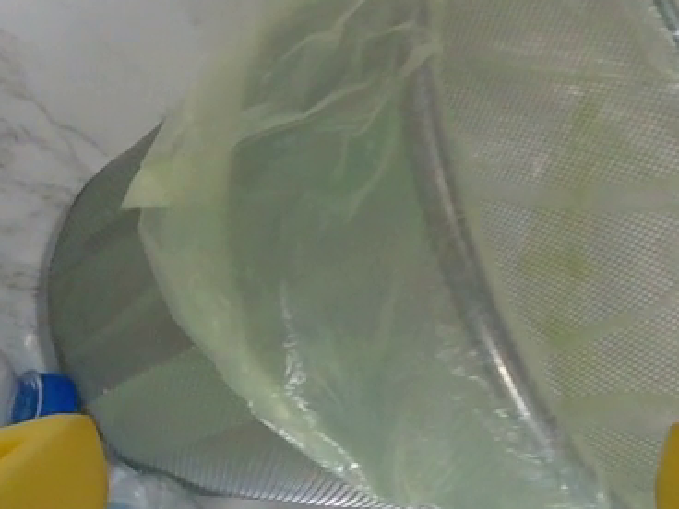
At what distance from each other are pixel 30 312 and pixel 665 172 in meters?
0.34

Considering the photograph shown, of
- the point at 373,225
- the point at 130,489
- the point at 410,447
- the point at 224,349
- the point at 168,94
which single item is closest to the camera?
the point at 373,225

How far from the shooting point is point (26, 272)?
1.254ft

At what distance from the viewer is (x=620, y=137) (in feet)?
1.23

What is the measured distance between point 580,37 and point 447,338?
0.24 m

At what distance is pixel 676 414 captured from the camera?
32.0 cm

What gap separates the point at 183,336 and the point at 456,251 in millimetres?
146

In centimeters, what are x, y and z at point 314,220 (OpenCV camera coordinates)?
(-0.6, -0.9, 19.0)

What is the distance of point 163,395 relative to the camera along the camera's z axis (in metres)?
0.31

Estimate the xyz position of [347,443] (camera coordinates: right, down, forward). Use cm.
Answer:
(0.3, 5.6, 21.7)

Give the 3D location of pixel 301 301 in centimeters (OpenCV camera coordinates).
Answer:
(-1.0, 1.3, 20.3)

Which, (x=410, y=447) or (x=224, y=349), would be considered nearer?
(x=410, y=447)

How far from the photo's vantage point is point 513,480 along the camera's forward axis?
0.18m

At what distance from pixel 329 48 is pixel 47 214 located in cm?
26.8

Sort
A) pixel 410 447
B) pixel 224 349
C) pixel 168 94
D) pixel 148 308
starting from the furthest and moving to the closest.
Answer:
pixel 168 94 → pixel 148 308 → pixel 224 349 → pixel 410 447

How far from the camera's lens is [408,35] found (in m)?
0.17

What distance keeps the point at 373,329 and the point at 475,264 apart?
3.3cm

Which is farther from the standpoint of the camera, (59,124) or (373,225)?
(59,124)

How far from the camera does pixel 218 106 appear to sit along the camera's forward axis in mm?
207

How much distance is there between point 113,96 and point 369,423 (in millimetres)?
315

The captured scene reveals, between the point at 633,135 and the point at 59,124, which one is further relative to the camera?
the point at 59,124

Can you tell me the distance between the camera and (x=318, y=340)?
20.3cm

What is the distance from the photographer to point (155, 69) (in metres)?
0.47
